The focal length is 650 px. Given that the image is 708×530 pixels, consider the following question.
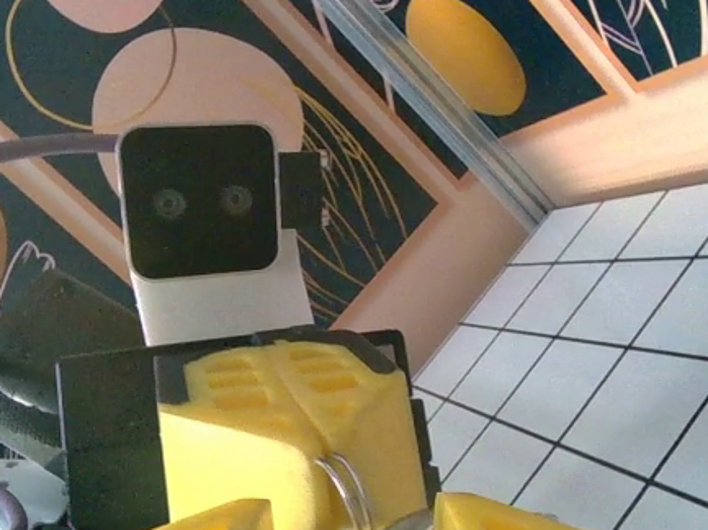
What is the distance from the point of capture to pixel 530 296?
28.55 inches

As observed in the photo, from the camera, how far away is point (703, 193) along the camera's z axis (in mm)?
613

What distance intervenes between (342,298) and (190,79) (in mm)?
329

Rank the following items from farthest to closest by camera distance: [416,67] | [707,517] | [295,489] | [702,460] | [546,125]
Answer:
[416,67] > [546,125] > [702,460] > [707,517] > [295,489]

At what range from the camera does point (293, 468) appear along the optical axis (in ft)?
0.335

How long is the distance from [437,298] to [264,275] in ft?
2.297

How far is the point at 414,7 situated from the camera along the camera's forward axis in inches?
30.33

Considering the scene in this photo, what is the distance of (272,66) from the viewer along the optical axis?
81.7 centimetres

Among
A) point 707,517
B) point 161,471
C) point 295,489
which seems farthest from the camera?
point 707,517

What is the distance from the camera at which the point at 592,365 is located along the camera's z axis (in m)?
0.547

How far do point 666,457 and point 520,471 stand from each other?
127mm

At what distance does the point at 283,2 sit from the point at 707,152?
1.705 feet

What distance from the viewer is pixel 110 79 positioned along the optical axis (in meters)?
0.760

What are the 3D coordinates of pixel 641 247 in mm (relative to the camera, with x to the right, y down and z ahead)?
(277, -16, 627)

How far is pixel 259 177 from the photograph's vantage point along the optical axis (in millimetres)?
179

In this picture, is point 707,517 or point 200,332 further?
point 707,517

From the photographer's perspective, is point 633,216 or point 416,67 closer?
point 633,216

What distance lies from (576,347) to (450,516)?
0.541 metres

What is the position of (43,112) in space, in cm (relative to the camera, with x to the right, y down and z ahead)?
(-35.7, -17.5, 73.6)

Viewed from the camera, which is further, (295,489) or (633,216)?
(633,216)

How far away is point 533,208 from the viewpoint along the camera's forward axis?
88.9cm

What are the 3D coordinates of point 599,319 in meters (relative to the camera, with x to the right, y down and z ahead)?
(0.224, 0.050, 0.592)

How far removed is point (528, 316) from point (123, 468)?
0.584m
